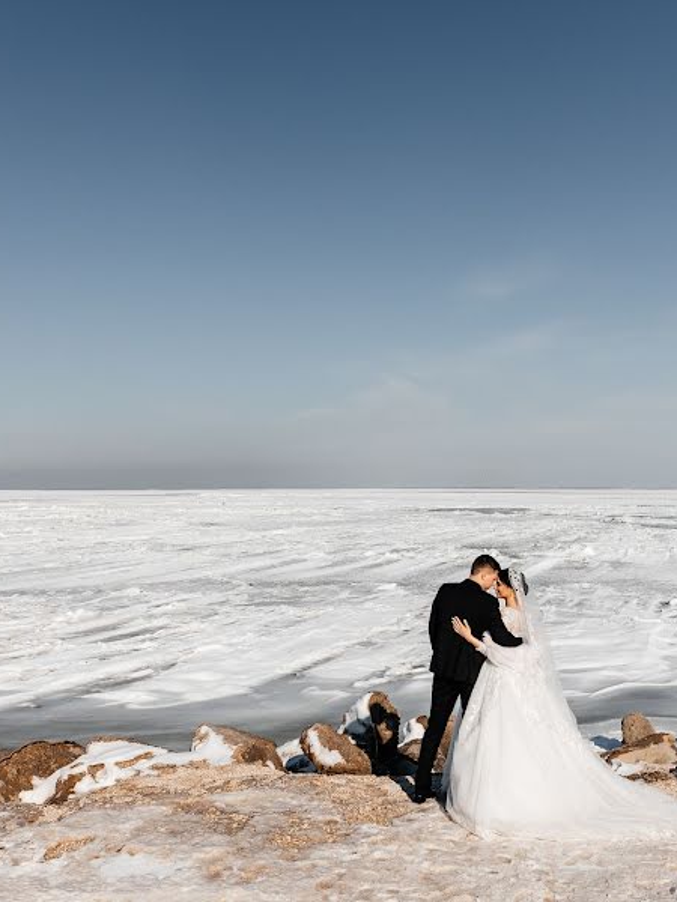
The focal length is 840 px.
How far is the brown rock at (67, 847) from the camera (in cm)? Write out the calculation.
Edge pixels: (41, 858), (93, 836)
Real size ≈ 32.3 cm
Size in the image = √((93 − 41)² + (858 − 836)²) = 56 px
Distance from the camera = focal length × real size / size in the image = 840 × 32.3 / 56 = 484.5 cm
